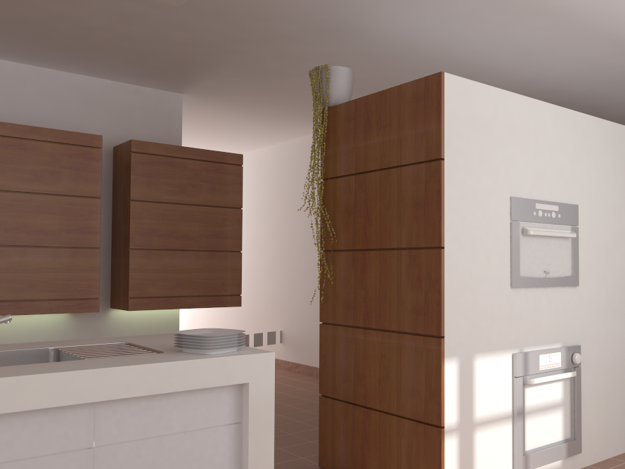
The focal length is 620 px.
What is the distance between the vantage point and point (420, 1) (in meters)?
3.27

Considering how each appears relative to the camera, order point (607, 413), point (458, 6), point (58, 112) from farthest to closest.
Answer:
point (58, 112), point (607, 413), point (458, 6)

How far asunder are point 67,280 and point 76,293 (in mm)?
107

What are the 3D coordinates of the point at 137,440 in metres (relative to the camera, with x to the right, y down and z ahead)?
(-0.56, 0.66, 2.00)

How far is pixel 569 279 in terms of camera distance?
3379 mm

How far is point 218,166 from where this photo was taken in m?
4.82

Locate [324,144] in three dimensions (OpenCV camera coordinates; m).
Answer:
(0.07, -0.49, 3.43)

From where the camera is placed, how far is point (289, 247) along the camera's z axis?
6775 millimetres

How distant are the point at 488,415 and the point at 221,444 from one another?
140 centimetres

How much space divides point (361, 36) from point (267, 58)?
73 cm

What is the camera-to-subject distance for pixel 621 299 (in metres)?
3.73

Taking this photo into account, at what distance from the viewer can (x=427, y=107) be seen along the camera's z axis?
2886 mm

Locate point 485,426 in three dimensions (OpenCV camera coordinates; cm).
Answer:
(82, 91, 292)

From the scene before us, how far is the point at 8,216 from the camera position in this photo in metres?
3.93

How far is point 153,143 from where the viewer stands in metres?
4.52

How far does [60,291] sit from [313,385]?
2.61 meters

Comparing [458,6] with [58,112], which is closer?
[458,6]

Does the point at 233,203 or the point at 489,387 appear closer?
the point at 489,387

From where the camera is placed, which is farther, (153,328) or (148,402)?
(153,328)

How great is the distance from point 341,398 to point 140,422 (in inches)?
59.2

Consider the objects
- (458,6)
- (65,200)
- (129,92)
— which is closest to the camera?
(458,6)

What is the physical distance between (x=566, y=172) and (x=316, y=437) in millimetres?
2250

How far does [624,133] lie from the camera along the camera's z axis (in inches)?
151
